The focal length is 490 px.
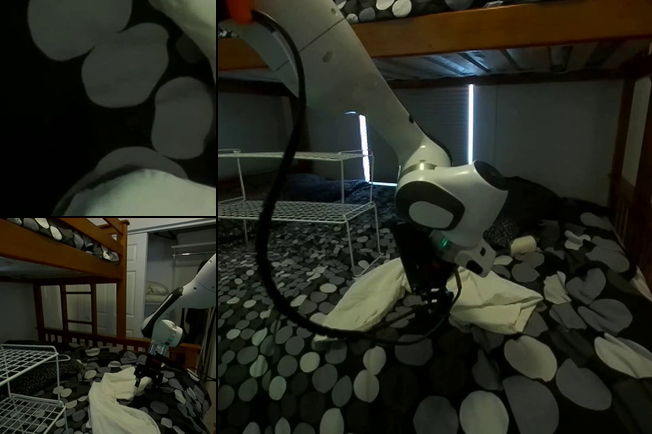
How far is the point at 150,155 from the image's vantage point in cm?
27.9

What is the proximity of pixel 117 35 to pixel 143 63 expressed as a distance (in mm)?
30

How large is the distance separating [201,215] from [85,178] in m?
0.06

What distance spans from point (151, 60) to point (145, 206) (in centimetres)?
7.8

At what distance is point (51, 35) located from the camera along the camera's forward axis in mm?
221

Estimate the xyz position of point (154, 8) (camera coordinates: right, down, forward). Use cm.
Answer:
(2.3, -5.0, 25.0)

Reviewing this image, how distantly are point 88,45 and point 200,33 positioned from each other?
0.06 meters

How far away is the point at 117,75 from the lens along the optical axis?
0.26 m

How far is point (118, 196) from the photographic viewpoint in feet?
0.80

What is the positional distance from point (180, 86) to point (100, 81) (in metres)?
0.06

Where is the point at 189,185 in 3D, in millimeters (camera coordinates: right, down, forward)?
(41, 40, 268)

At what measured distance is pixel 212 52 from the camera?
0.27m

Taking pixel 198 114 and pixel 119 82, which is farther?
pixel 198 114

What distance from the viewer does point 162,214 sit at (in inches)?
9.97

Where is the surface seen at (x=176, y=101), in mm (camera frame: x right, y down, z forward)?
(37, -4, 285)

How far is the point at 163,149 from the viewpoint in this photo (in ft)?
0.93

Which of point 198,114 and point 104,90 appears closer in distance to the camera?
point 104,90

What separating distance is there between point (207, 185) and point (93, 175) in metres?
0.08

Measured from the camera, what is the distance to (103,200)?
24.3cm

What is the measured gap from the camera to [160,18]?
0.26m
